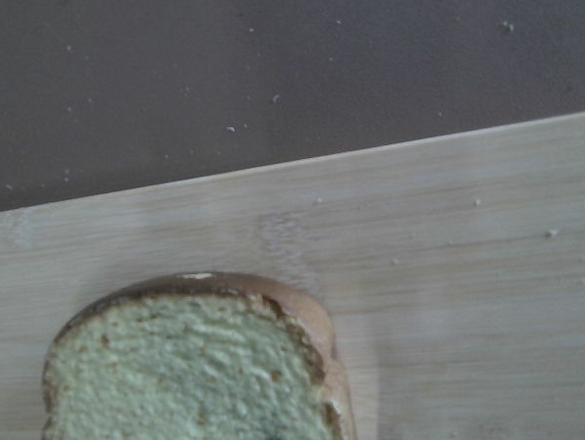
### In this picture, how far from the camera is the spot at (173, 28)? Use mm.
I'd estimate 183 millimetres.

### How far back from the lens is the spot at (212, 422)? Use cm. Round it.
Maybe 15 centimetres.

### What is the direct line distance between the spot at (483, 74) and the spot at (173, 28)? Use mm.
Somewhere around 119 millimetres.

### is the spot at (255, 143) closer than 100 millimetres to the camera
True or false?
false

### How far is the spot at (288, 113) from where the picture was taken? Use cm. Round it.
Maybe 17 centimetres.

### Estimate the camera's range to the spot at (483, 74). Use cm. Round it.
Its depth is about 16 centimetres.

